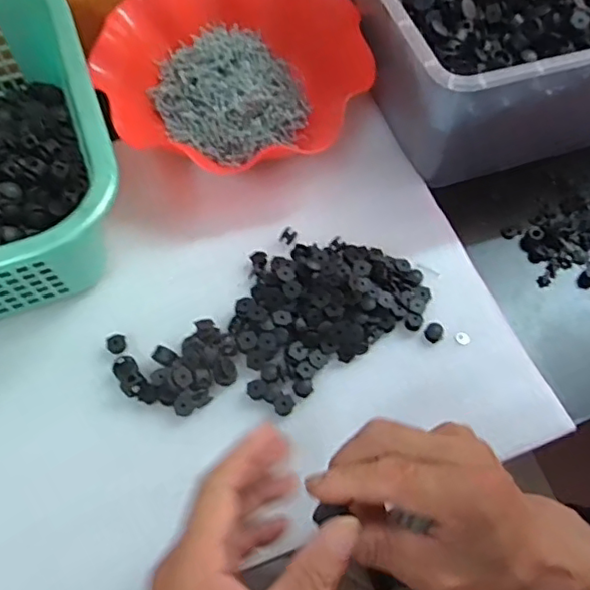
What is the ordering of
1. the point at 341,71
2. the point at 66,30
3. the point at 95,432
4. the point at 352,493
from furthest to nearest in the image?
the point at 341,71, the point at 66,30, the point at 95,432, the point at 352,493

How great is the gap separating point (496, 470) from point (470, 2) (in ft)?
1.168

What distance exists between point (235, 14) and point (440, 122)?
253mm

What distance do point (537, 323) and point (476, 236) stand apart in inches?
3.47

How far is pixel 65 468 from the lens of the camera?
1.292 ft

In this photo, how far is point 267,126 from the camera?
1.673 ft

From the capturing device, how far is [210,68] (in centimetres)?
52.2

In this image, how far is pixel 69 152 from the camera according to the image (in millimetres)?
444

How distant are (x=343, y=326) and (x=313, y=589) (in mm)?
198

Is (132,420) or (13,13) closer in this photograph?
(132,420)

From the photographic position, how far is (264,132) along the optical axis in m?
0.507

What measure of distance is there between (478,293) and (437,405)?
0.323 feet

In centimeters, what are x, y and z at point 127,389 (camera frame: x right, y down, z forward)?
(-11.6, 6.6, 41.3)

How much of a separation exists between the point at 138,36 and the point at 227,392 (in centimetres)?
33.6

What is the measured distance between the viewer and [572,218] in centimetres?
49.8

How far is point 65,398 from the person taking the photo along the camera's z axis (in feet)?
1.357

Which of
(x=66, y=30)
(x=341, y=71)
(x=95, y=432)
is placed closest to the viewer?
(x=95, y=432)

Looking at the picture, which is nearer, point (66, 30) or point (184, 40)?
point (66, 30)

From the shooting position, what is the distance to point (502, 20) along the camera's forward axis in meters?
0.457

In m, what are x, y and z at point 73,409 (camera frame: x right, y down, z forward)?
(-0.152, 0.079, 0.410)

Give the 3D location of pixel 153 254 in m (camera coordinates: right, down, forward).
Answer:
(-0.114, -0.033, 0.481)

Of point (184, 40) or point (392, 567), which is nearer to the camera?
point (392, 567)

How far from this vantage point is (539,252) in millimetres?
483
